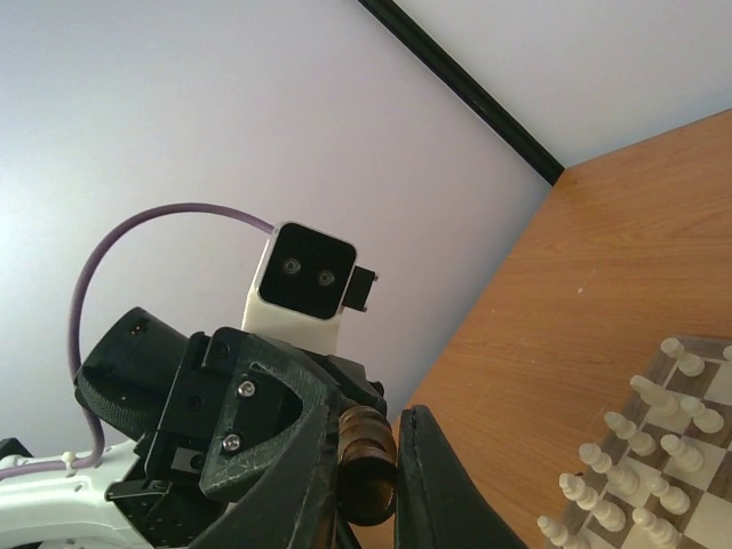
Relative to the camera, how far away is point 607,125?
72.0 centimetres

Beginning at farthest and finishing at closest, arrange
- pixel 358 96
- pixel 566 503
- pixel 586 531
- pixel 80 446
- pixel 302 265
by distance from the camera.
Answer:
pixel 358 96 → pixel 80 446 → pixel 566 503 → pixel 586 531 → pixel 302 265

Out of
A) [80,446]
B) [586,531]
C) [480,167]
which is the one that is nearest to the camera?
[586,531]

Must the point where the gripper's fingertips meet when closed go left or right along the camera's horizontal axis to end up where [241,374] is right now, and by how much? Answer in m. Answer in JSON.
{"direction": "left", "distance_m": 0.052}

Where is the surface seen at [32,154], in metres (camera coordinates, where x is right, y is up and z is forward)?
(-0.481, 0.170, 0.640)

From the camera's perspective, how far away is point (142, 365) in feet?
0.81

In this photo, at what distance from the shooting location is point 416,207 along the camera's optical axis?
2.666 feet

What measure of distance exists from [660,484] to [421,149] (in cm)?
65.4

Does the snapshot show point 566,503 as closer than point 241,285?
Yes

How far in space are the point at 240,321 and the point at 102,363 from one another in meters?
0.48

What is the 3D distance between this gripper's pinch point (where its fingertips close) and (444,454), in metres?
0.03

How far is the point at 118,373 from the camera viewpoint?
241 millimetres

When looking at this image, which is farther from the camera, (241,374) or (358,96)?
(358,96)

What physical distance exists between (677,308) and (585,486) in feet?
0.72

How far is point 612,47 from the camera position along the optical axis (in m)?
0.61

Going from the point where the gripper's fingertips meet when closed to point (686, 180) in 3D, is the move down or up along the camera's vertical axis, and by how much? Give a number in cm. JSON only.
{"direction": "up", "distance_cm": 14.3}

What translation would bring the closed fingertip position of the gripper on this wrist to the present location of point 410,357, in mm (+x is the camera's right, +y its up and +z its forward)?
(77, -118, 698)

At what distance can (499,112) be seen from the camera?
2.765 feet

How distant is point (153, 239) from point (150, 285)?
70 mm

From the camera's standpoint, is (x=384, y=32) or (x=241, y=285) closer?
(x=241, y=285)

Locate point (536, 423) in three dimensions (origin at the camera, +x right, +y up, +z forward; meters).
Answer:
(0.180, -0.159, 0.468)

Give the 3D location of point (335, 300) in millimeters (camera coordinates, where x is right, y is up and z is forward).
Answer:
(-15, -14, 224)

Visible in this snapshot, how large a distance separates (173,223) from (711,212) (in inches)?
27.53

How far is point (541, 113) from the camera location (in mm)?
796

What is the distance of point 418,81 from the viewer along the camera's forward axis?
82.5cm

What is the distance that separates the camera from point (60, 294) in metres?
0.65

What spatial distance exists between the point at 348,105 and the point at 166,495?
67.3 centimetres
